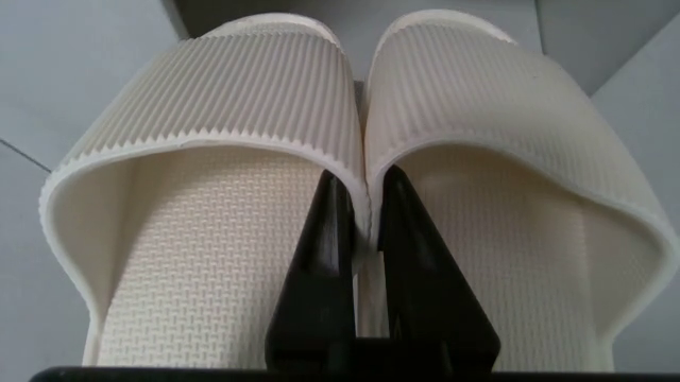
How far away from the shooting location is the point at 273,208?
0.128 meters

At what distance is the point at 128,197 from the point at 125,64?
0.538ft

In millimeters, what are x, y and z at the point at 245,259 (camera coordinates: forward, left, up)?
(126, 34, -25)

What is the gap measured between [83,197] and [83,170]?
0.015m

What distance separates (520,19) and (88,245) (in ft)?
1.221

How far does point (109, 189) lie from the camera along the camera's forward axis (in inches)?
5.15

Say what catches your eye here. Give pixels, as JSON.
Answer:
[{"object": "white slippers", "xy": [213, 180]}]

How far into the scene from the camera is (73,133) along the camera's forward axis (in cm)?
34.3

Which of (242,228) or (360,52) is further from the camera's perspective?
(360,52)

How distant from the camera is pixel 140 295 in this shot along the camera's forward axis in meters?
0.130

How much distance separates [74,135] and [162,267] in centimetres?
30.1

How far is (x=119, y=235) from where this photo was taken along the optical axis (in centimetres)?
13.9

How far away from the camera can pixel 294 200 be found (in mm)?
128

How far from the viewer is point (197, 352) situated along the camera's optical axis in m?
0.115

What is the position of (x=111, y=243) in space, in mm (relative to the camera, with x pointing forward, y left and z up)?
(134, 89, -21)

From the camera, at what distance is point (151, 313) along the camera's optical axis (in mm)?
126

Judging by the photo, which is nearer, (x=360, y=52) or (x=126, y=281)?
(x=126, y=281)
